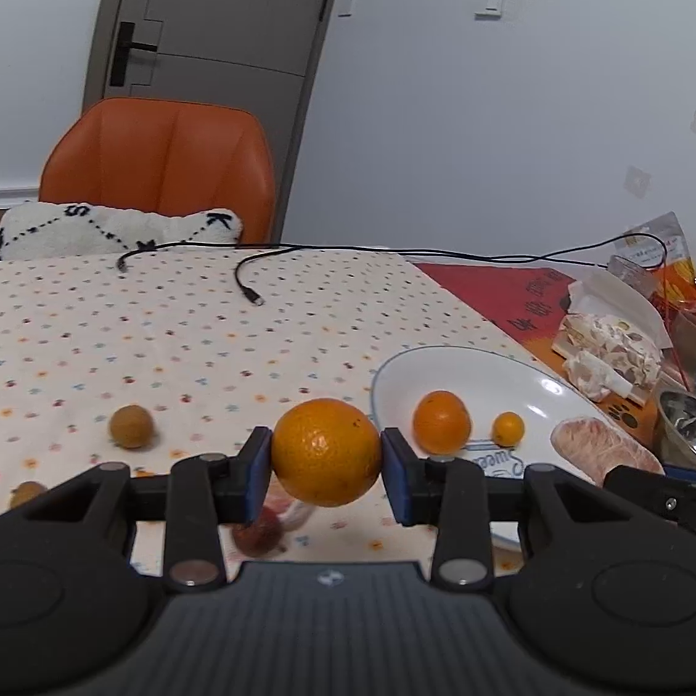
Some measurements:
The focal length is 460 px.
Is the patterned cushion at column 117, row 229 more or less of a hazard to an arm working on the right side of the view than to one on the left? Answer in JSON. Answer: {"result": "less"}
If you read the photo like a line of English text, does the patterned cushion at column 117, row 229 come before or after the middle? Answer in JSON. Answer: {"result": "before"}
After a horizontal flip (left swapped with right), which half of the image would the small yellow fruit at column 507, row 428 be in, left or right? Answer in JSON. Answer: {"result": "left"}
